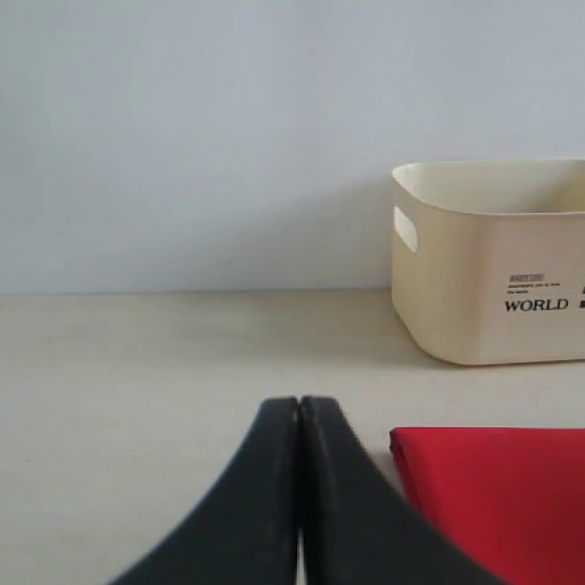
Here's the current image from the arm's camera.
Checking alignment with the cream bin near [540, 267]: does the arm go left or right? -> Right, no doubt.
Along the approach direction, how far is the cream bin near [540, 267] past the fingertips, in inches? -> 15.3 in from the fingertips.
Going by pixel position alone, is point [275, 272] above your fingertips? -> Yes.
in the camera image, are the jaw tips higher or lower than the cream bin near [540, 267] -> The jaw tips are lower in the camera image.
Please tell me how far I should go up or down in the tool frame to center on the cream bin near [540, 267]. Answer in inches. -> It's 4.2 in down.
